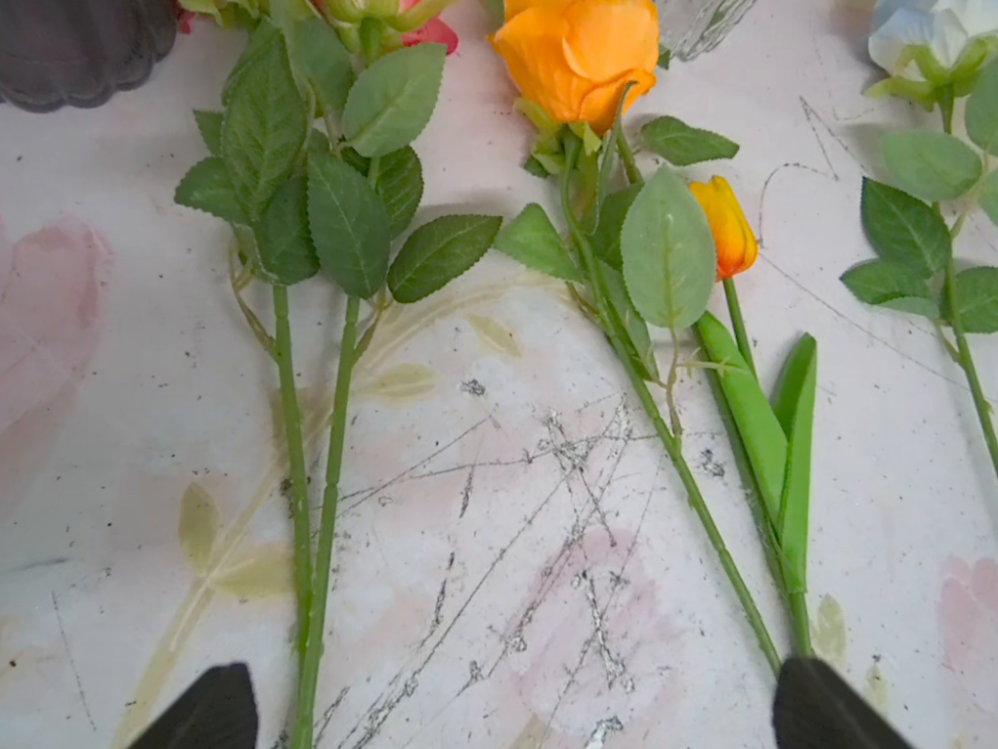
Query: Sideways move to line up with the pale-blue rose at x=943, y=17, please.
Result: 22.9 cm to the right.
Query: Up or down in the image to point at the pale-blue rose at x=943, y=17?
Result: Up.
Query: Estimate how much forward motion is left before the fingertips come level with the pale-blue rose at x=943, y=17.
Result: Roughly 32.0 cm.
